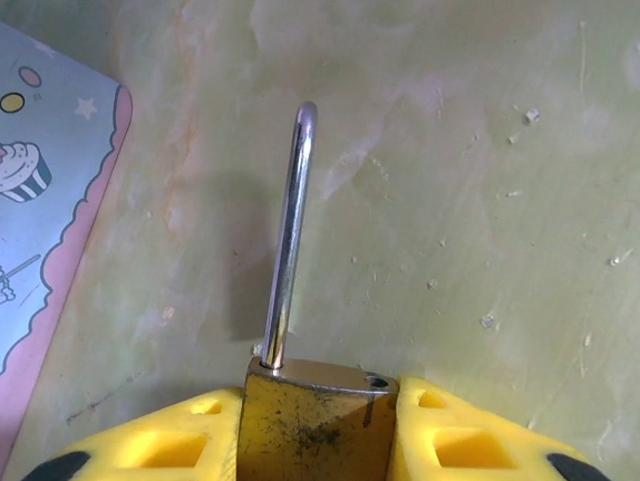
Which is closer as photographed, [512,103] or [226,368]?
[512,103]

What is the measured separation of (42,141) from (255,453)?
0.360 feet

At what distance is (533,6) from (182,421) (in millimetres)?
107

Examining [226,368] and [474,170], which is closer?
[474,170]

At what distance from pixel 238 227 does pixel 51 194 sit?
0.206ft

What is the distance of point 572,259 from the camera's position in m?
0.08

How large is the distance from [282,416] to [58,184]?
0.341 ft

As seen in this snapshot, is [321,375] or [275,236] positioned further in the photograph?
[275,236]

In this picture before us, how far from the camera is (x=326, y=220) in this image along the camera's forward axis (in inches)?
4.25

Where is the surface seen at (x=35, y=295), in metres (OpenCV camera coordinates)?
(-0.092, 0.018, 0.138)

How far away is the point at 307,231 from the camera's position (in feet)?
0.36

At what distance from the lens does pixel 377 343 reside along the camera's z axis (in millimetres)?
99

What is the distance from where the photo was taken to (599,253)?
0.08m

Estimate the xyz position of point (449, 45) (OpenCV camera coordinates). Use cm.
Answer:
(2.9, -4.4, 9.9)

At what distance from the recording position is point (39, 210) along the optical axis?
0.13 m

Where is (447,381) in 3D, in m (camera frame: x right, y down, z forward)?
(0.026, 0.029, 0.091)

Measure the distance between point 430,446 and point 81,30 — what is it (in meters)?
0.18

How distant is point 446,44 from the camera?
10.0 cm

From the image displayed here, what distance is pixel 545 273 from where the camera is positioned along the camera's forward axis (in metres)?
0.09

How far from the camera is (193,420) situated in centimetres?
7.3
